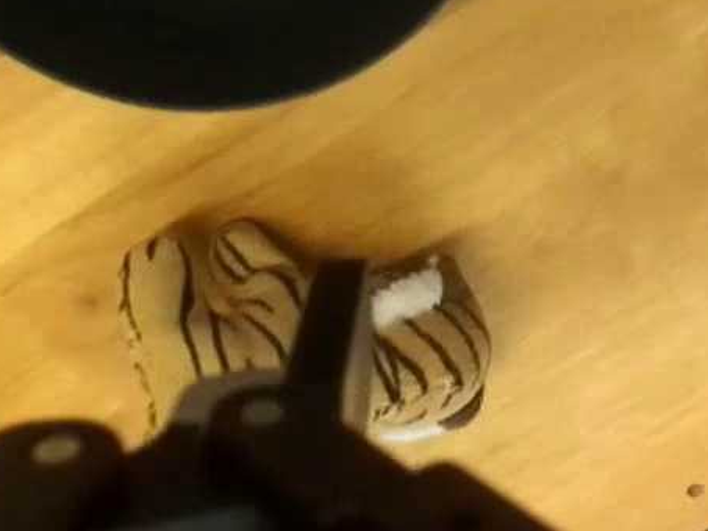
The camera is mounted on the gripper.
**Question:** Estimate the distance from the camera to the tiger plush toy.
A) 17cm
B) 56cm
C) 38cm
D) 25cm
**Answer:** C) 38cm

